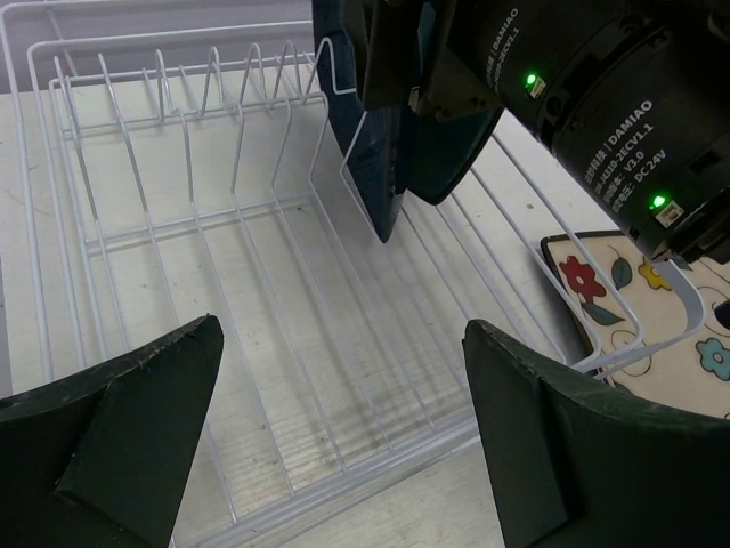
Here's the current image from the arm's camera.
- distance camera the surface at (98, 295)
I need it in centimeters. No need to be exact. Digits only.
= 29
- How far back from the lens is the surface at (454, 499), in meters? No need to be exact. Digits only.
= 0.27
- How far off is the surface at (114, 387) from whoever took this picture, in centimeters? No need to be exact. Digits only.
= 9
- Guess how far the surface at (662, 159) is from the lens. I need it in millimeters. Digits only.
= 121
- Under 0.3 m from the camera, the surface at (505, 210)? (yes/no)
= no
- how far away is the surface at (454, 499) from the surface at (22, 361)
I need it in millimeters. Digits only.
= 267
